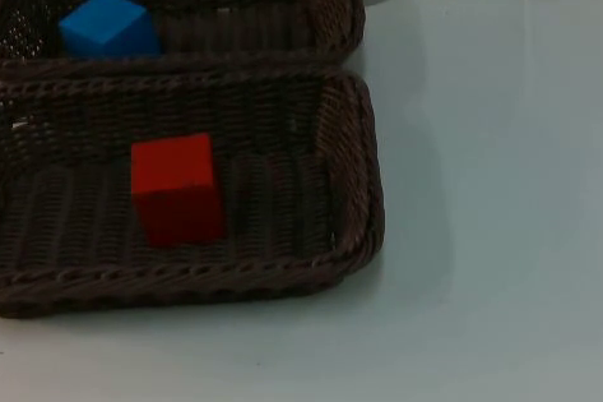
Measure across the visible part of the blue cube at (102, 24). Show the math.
True span ≈ 6.6 cm
Edges: (60, 26), (152, 22)
Span in the image = √((152 - 60)² + (26 - 22)²) = 92 px
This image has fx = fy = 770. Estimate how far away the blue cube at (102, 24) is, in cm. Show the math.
Depth = focal length · true span / span in the image = 770 · 6.6 / 92 = 55.2 cm
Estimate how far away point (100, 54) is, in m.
0.573
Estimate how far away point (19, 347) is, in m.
0.477
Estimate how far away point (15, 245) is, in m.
0.510
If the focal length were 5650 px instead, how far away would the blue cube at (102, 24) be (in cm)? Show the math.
Depth = focal length · true span / span in the image = 5650 · 6.6 / 92 = 405.3 cm
